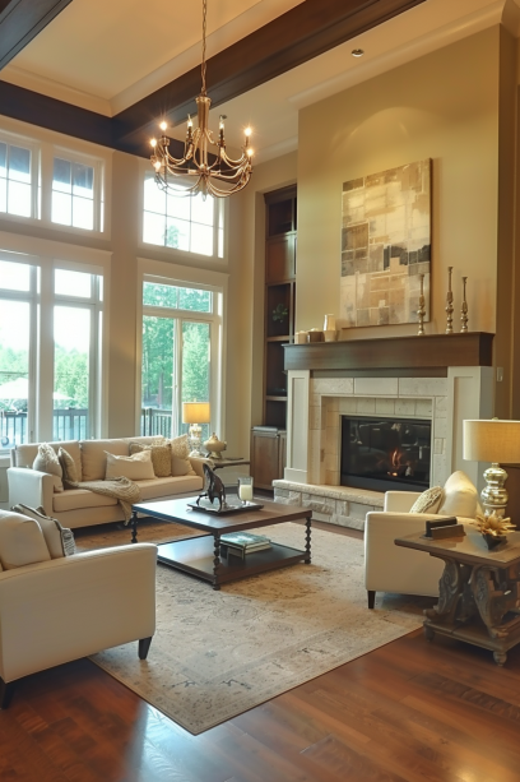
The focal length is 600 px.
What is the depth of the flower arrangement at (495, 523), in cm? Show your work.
Opposite edges: (475, 520), (515, 527)
Physical size ≈ 22.2 cm
Size in pixels = √((515 − 475)² + (527 − 520)²) = 41 px
Distance = focal length × physical size ÷ size in pixels = 600 × 22.2 ÷ 41 = 324.9 cm
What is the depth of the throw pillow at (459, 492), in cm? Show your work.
Opposite edges: (459, 470), (459, 517)
Physical size ≈ 29.5 cm
Size in pixels = 517 − 470 = 47 px
Distance = focal length × physical size ÷ size in pixels = 600 × 29.5 ÷ 47 = 376.6 cm
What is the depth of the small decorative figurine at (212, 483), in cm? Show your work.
Opposite edges: (206, 463), (199, 505)
Physical size ≈ 33.7 cm
Size in pixels = √((206 − 199)² + (505 − 463)²) = 43 px
Distance = focal length × physical size ÷ size in pixels = 600 × 33.7 ÷ 43 = 470.2 cm
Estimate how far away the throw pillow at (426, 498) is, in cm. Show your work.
Opposite edges: (409, 511), (442, 488)
Physical size ≈ 26.5 cm
Size in pixels = √((442 − 409)² + (511 − 488)²) = 40 px
Distance = focal length × physical size ÷ size in pixels = 600 × 26.5 ÷ 40 = 397.5 cm
